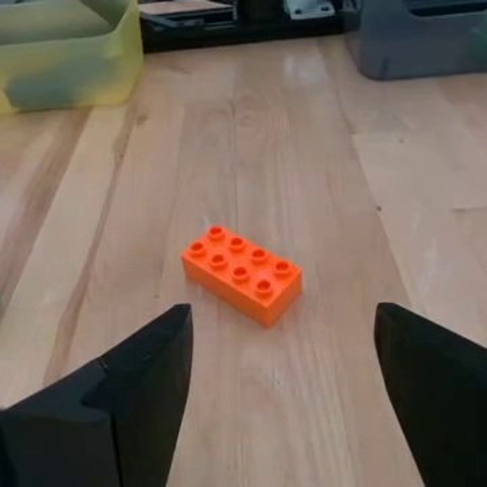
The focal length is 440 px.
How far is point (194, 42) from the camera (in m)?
0.494
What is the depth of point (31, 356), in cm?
23.2
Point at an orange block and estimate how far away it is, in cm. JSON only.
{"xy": [252, 277], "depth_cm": 23.1}
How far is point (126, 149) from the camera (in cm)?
36.6
